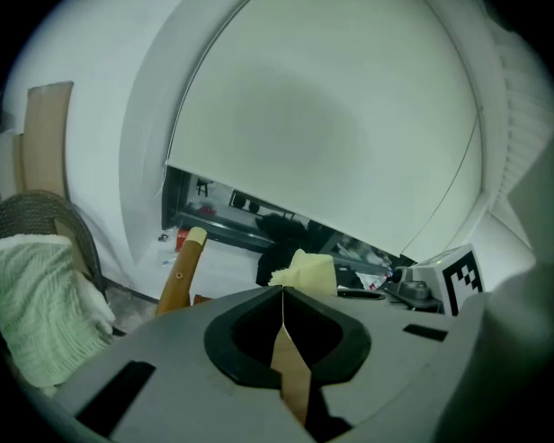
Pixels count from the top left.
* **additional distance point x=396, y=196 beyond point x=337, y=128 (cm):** 19.2
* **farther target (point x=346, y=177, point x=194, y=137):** point x=346, y=177
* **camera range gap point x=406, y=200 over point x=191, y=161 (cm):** 22.2
